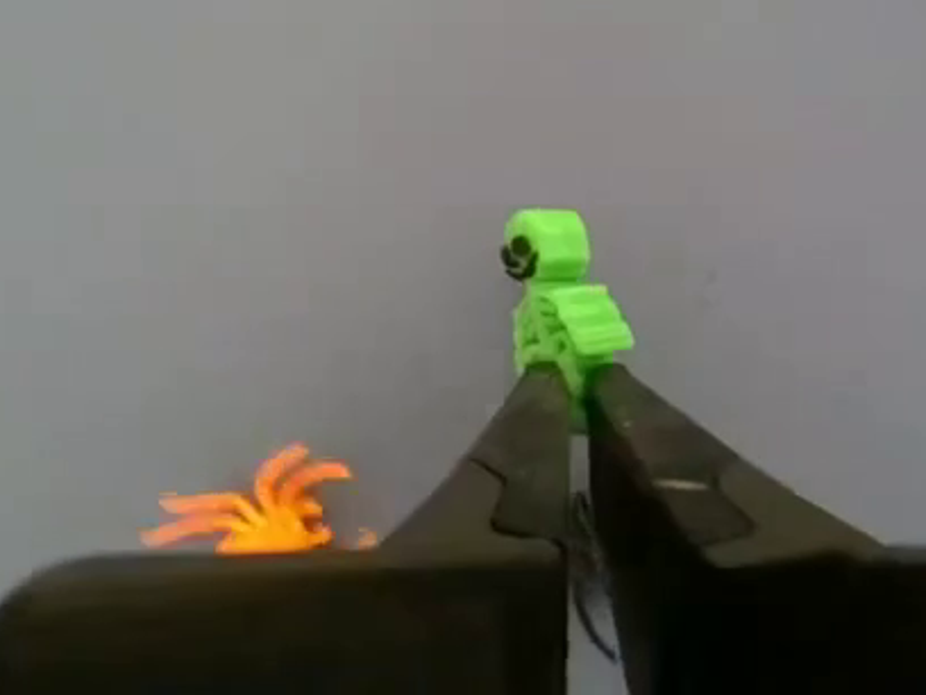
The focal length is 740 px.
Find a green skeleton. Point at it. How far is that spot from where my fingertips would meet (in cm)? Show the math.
Where the fingertips would meet: at (573, 410), depth ≈ 10.9 cm
Green skeleton: at (573, 330), depth ≈ 10.4 cm
Forward = object depth − fingertip depth = 10.4 − 10.9 = -0.5 cm
Right of the fingertips ≈ 0.0 cm
Down from the fingertips ≈ -1.2 cm
Total distance = √(forward² + right² + down²) = √((-0.5)² + 0.0² + (-1.2)²) = 1.3 cm
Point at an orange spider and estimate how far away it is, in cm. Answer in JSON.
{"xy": [268, 528], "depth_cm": 12.1}
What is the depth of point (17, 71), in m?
0.139
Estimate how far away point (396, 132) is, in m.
0.140
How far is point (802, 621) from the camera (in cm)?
4.5
